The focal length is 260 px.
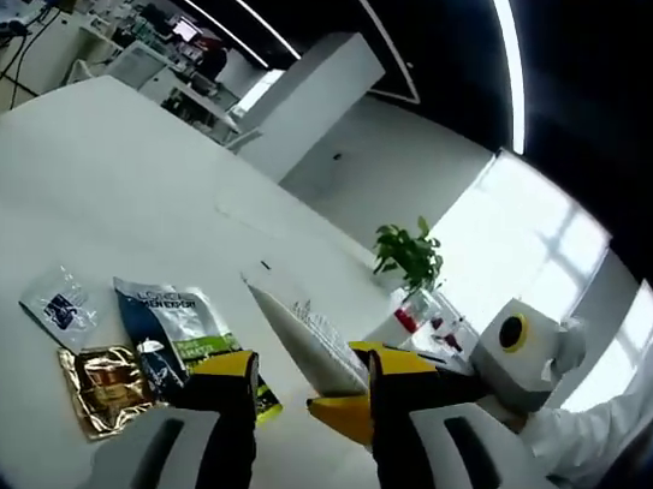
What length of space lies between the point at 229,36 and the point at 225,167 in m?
5.725

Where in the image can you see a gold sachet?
(105, 385)

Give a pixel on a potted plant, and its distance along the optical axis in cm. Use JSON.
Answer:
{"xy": [409, 254], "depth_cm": 104.0}

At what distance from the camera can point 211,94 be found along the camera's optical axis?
2856 mm

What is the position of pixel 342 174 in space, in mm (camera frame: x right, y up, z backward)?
(221, 965, -3458)

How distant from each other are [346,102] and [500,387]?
337.8cm

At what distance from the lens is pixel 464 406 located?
0.057 metres

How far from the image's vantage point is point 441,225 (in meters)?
2.599

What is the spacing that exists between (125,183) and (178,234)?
0.117 metres

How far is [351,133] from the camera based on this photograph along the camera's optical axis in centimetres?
361.8

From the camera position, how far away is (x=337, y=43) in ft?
8.034

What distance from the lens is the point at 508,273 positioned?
2.076m

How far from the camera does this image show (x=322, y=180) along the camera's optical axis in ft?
11.793

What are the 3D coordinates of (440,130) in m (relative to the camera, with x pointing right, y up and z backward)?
(1.535, 1.500, -2.918)

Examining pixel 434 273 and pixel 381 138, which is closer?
pixel 434 273

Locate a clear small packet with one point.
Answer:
[60, 305]

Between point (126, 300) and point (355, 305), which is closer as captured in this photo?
point (126, 300)

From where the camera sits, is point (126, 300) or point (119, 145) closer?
point (126, 300)

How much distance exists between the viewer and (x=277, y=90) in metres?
2.708

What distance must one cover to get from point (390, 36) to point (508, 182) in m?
2.136

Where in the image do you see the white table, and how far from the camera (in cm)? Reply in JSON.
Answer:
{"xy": [105, 188], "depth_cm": 22.9}
